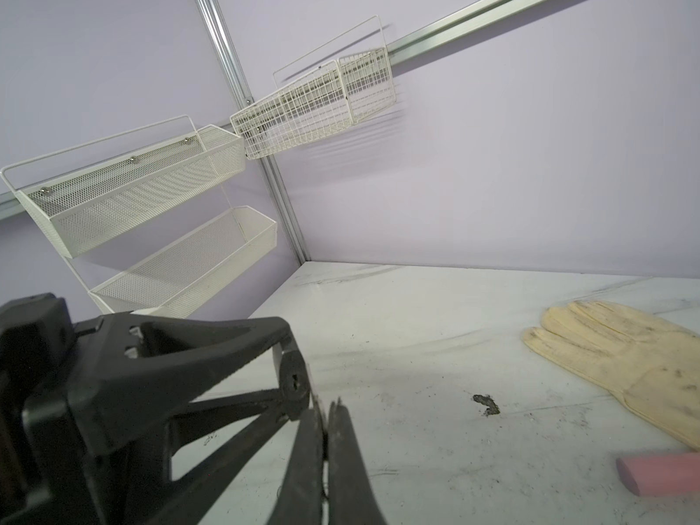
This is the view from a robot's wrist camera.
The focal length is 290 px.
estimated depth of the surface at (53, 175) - 16.6 in
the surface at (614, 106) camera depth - 16.2 in
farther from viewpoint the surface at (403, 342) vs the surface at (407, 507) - The surface at (403, 342)
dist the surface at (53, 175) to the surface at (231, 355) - 21.7 in
